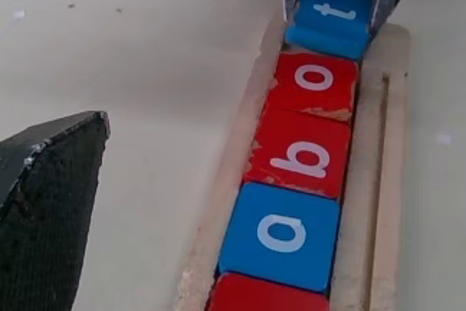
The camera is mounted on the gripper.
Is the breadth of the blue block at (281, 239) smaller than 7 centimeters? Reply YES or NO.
YES
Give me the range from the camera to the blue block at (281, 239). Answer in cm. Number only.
16.6
